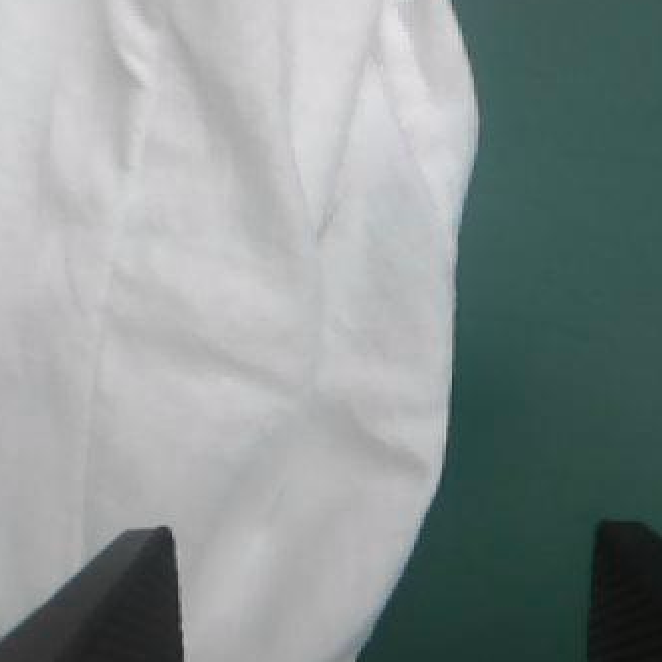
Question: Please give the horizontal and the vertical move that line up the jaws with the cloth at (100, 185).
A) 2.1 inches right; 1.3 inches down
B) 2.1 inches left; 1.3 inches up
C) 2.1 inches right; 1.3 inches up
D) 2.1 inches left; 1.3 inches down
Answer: B

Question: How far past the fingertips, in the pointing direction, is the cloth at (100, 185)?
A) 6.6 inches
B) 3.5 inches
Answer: B

